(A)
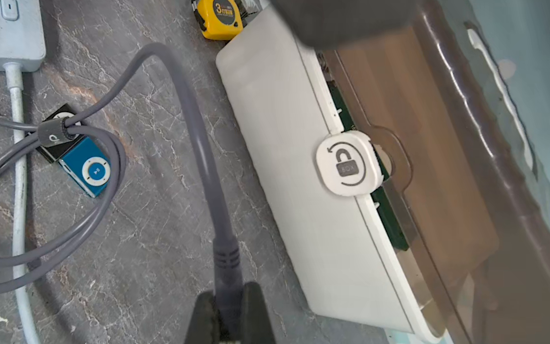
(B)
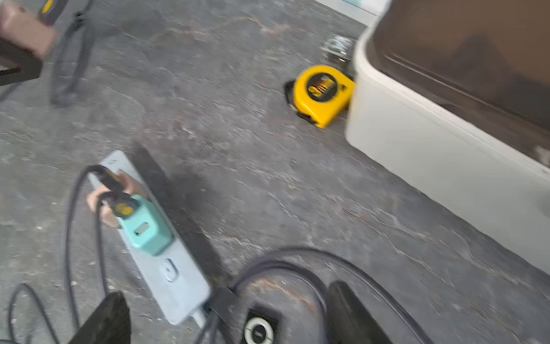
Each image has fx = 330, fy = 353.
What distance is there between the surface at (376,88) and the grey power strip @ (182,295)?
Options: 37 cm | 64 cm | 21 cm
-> 21 cm
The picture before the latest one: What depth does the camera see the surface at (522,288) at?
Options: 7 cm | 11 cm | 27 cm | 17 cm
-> 27 cm
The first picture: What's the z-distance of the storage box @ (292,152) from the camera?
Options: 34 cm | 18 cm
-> 34 cm
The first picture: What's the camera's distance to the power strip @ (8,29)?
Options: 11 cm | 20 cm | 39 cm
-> 20 cm
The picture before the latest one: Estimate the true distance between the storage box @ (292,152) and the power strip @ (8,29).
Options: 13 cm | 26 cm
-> 26 cm
